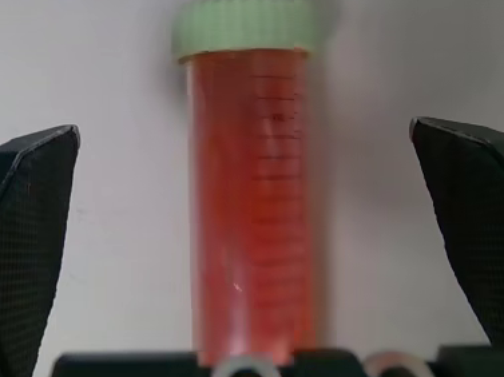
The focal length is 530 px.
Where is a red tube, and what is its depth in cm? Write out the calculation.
Pixel: (250, 218)
Endpoints: (190, 181), (309, 179)
Span in pixels = sqrt((309 - 190)^2 + (181 - 179)^2) = 119 px
Actual span: about 2.8 cm
Depth = focal length * actual span / span in pixels = 530 * 2.8 / 119 = 12.5 cm
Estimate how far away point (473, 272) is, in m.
0.083
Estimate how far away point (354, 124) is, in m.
0.134
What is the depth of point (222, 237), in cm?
12.1
